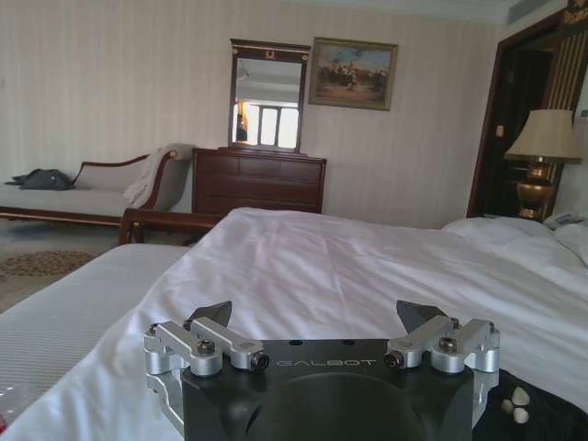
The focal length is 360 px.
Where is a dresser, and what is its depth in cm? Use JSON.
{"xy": [233, 178], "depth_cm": 315.3}
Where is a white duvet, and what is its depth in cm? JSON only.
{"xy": [303, 276], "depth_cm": 89.8}
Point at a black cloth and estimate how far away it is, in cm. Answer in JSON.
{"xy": [39, 179], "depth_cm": 327.0}
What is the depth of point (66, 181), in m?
3.390
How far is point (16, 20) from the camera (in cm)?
326.9
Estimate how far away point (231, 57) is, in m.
3.387
